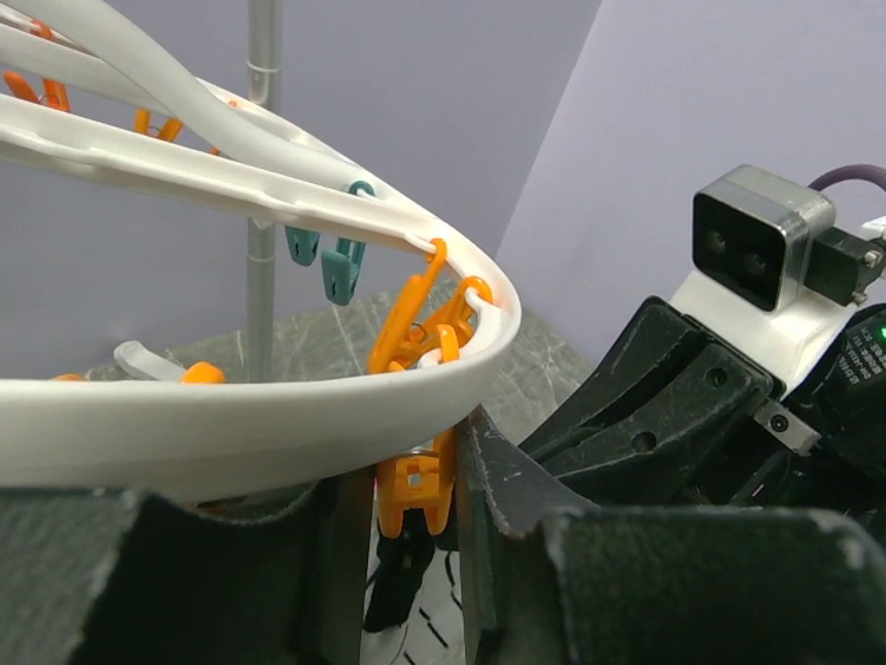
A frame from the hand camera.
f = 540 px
Question: In the approach direction, what's the distance between the fingertips and the teal clip seen at column 339, row 263? (in m) Number only.
Answer: 0.091

Question: Where is the teal clip seen at column 339, row 263 left-right relative to the gripper fingers, and how far? (in m) Number only. Positive means left.
Answer: 0.039

Question: the orange clip seen at column 417, row 478 less than 0.01 metres from the end effector fingertips
Answer: Nope.

